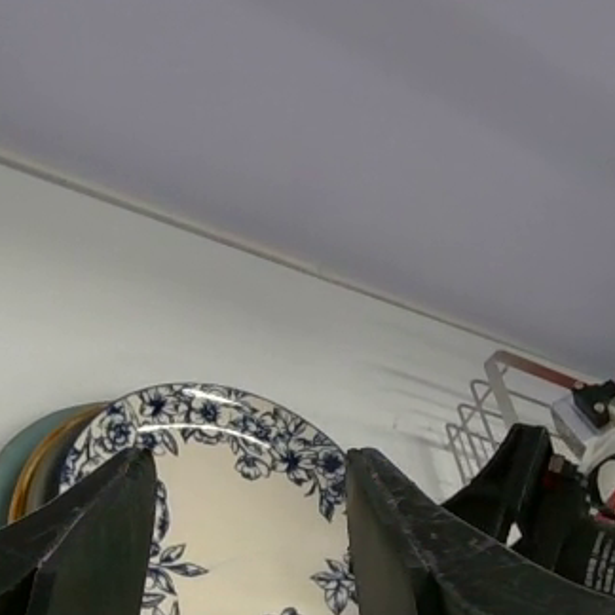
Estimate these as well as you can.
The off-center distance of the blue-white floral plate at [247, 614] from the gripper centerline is 11 millimetres left.
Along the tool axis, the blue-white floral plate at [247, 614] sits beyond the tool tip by 83 millimetres.
